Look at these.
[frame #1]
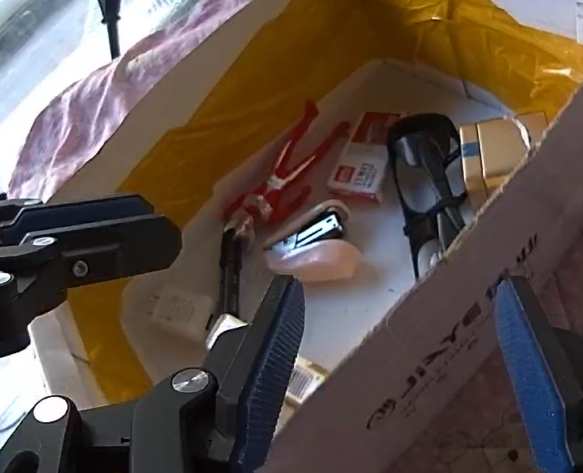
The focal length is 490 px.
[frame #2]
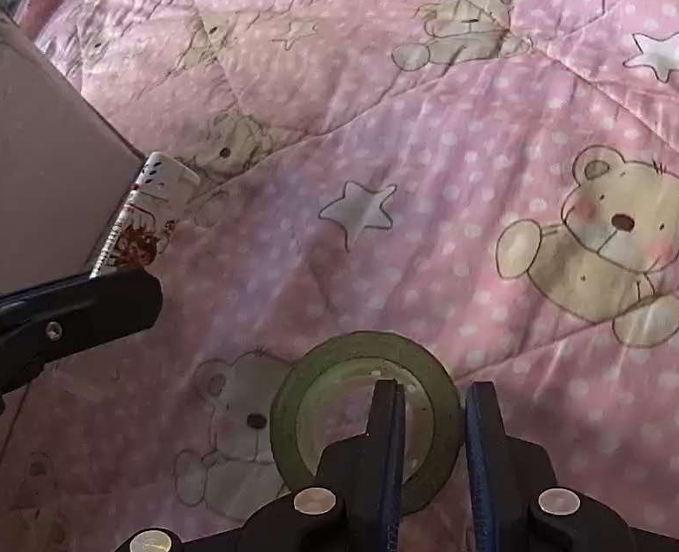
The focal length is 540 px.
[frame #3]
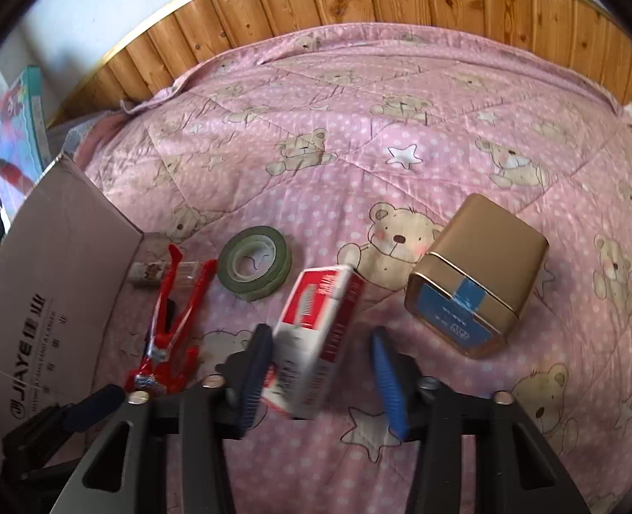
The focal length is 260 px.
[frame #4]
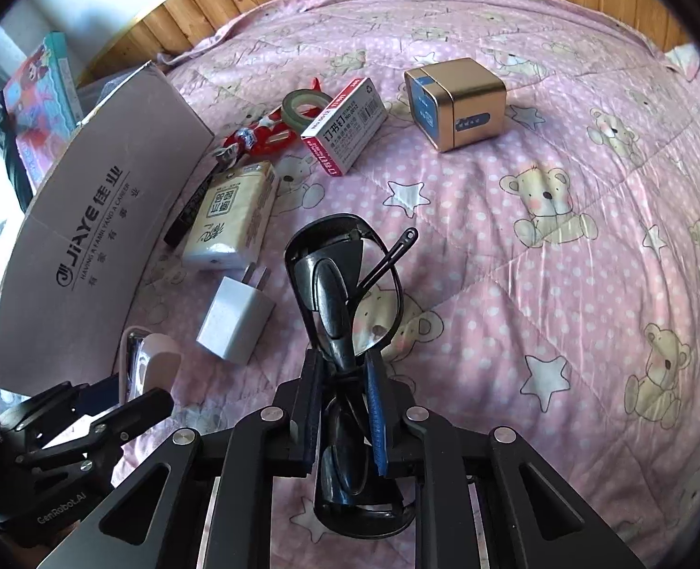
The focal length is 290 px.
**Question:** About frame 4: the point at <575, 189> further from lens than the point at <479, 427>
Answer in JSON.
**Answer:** {"value": true}

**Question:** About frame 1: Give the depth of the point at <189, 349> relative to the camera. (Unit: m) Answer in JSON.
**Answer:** {"value_m": 0.331}

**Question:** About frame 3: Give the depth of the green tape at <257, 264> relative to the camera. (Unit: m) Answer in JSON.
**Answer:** {"value_m": 0.161}

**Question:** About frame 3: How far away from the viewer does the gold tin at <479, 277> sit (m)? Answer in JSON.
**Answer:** {"value_m": 0.081}

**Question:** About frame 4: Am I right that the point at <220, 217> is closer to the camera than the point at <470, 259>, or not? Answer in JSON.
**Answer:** {"value": false}

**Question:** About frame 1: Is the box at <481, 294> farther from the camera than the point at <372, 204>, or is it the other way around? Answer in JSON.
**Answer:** {"value": "point at <372, 204>"}

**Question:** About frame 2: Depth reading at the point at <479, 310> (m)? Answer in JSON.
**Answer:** {"value_m": 0.151}

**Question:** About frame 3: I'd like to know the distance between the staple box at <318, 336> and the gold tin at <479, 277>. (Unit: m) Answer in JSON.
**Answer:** {"value_m": 0.066}

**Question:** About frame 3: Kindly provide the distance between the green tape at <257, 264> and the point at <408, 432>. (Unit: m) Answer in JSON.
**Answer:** {"value_m": 0.128}

